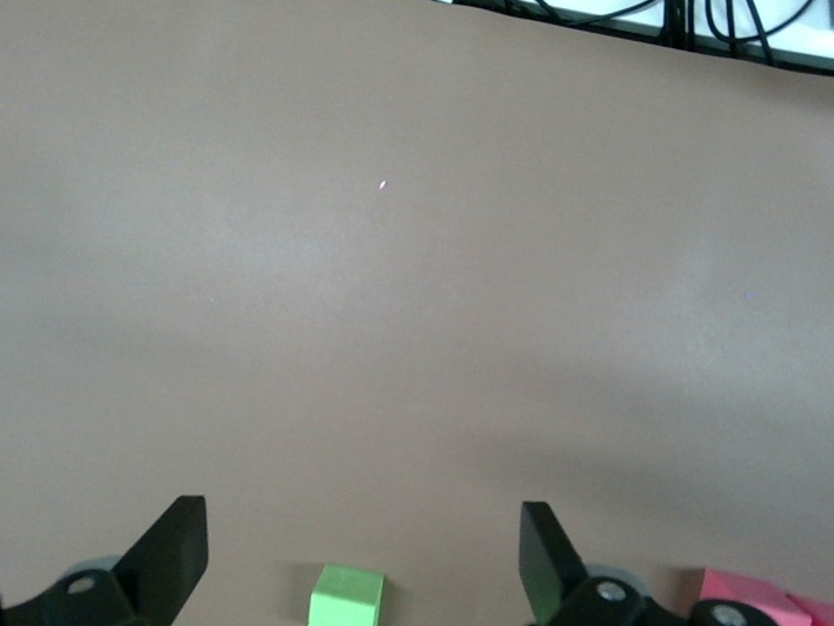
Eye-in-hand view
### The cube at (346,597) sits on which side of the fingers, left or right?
left

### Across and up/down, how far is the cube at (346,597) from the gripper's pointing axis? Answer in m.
left: 0.038, down: 0.212

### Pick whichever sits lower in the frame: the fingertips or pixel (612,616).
pixel (612,616)

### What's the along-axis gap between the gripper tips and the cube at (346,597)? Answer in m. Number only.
0.303

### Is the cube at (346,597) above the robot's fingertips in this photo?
no

